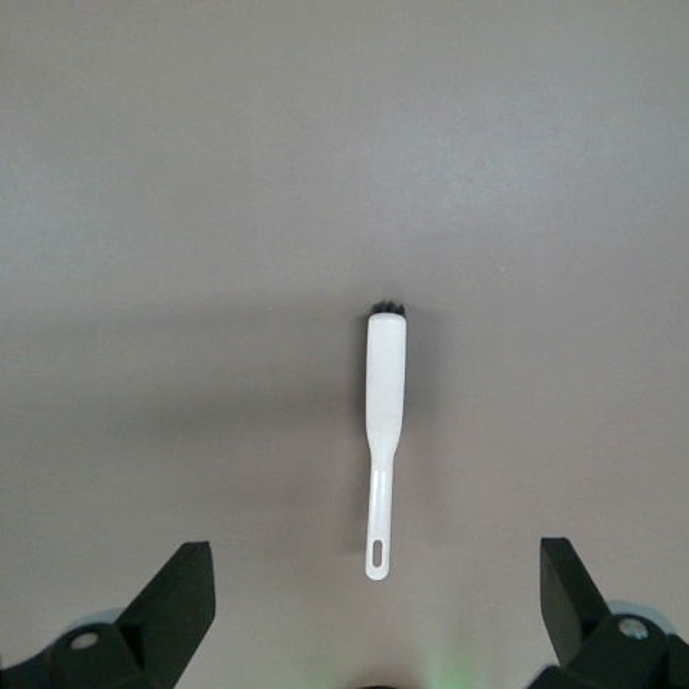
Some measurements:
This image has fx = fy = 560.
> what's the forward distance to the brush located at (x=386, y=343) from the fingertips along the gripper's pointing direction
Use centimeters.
About 40.3cm.
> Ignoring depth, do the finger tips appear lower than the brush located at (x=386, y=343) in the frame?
Yep.
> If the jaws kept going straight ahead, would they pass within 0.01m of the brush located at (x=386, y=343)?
Nope.
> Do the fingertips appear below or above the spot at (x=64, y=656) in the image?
Above.
